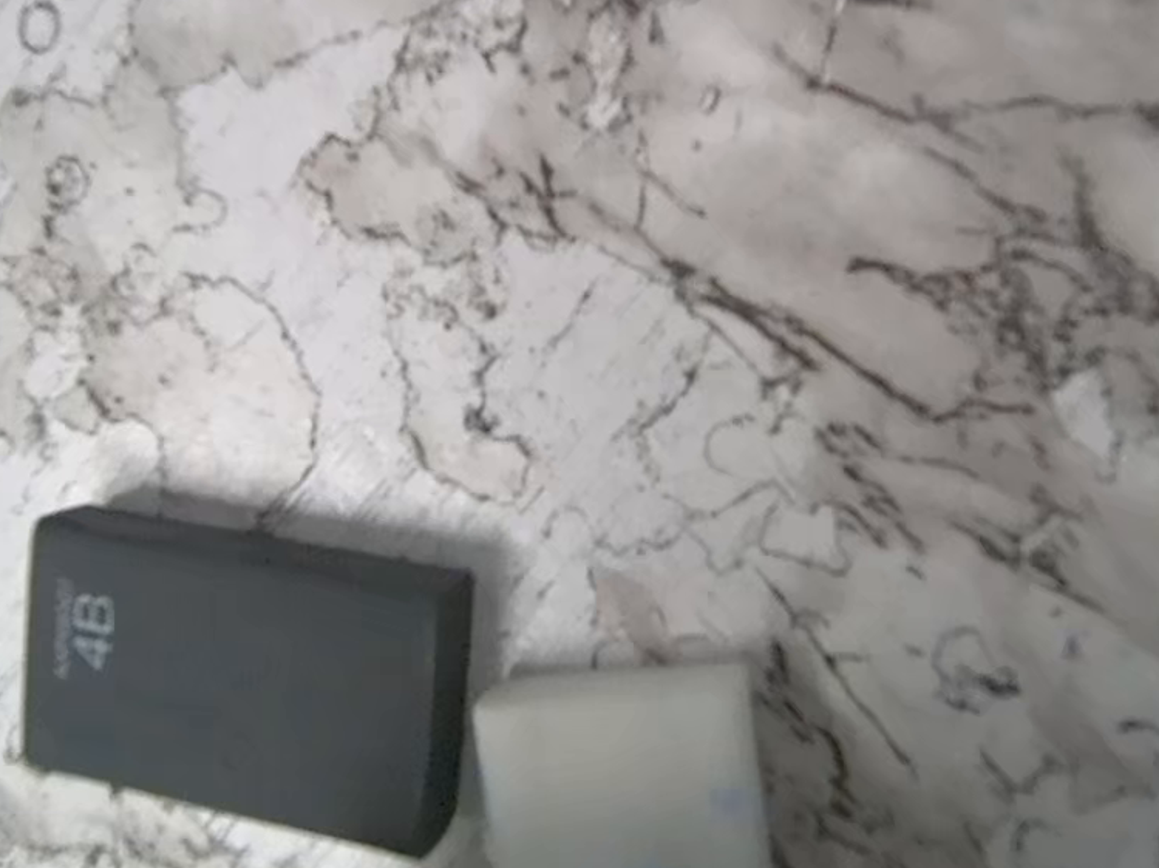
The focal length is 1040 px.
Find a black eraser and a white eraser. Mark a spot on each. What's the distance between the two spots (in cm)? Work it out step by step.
Black eraser: at (243, 672), depth ≈ 10.2 cm
White eraser: at (625, 782), depth ≈ 9.2 cm
Offset across the image ≈ 3.8 cm
Depth offset = 10.2 - 9.2 = 1.0 cm
Distance = sqrt(offset across the image^2 + depth offset^2) = sqrt(3.8^2 + 1.0^2) = 3.9 cm
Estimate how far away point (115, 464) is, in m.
0.12
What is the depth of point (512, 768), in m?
0.10
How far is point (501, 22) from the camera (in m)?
0.10
